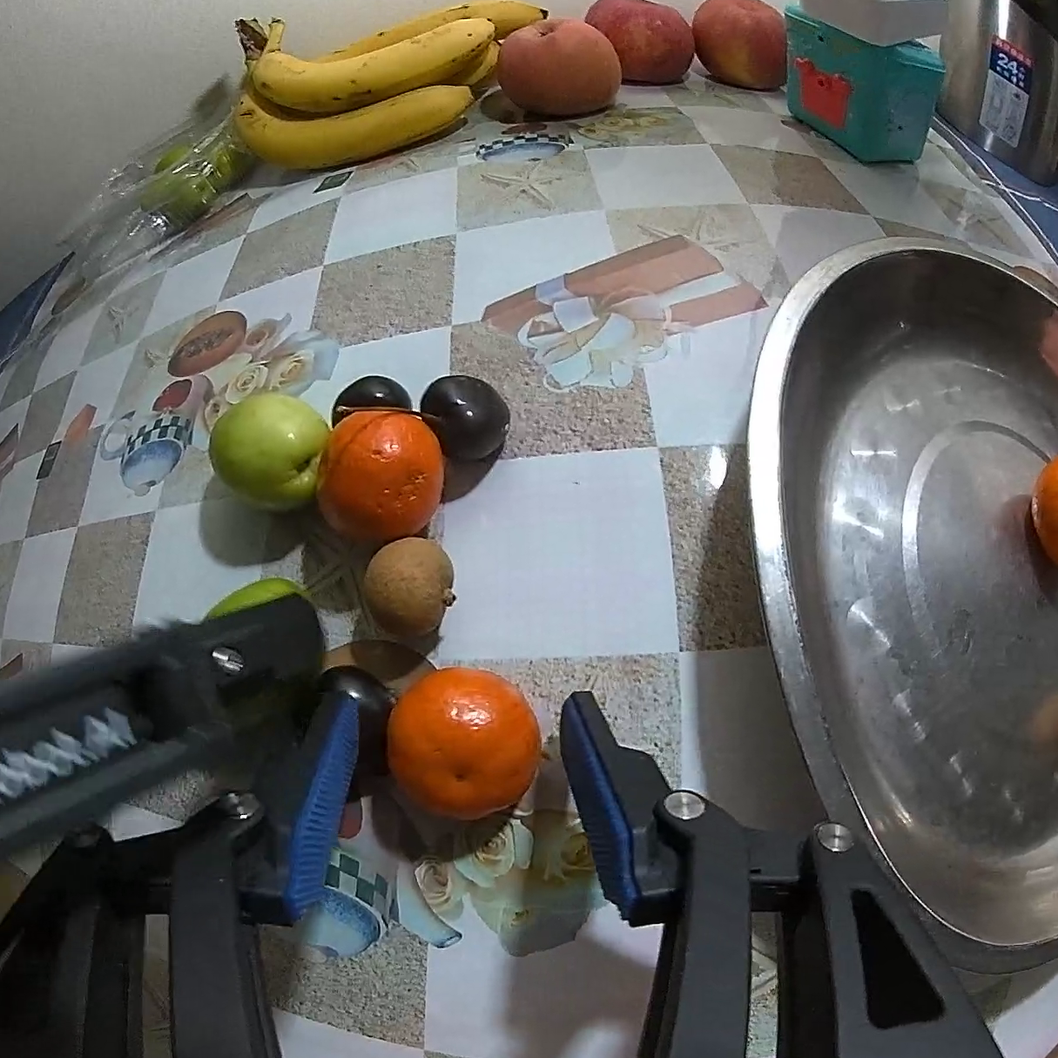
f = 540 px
> Hit the steel bowl @ (893, 596) sideways toward the farthest side edge of the frame. Which way is that, right or left?
left
> With columns numbered from the right edge, is the column shift that would bring the steel bowl @ (893, 596) to the centre negative or positive?
positive
